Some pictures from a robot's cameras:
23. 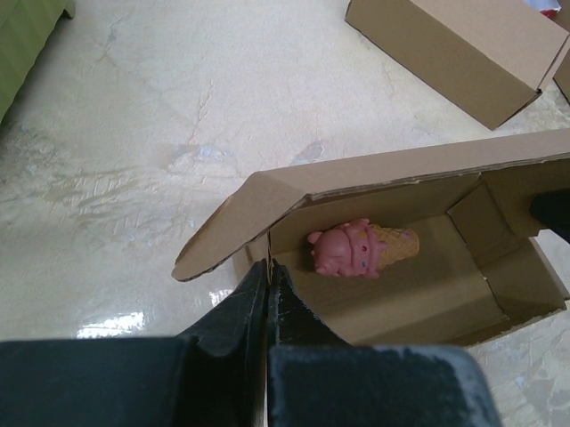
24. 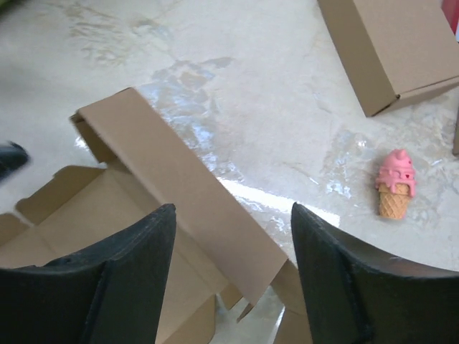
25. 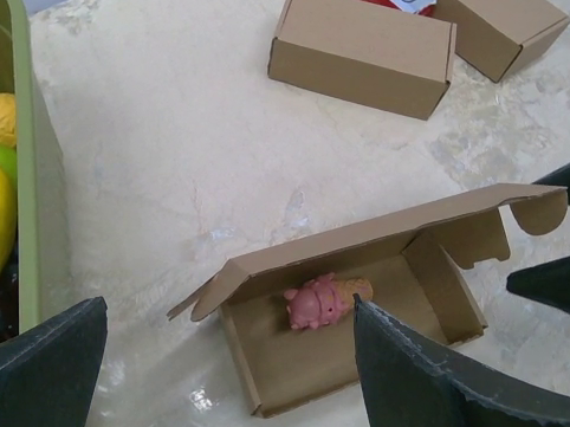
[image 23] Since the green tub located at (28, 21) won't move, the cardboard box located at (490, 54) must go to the left in the image to meet it.
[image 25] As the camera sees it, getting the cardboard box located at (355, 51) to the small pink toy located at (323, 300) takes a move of 4.8 cm to the left, 23.3 cm down and 10.4 cm back.
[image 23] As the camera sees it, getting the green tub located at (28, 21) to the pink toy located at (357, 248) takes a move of 20.8 cm to the right, 14.4 cm down and 1.1 cm back.
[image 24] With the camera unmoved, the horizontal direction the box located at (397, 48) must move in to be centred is left.
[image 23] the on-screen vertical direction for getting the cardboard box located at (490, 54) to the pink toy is down
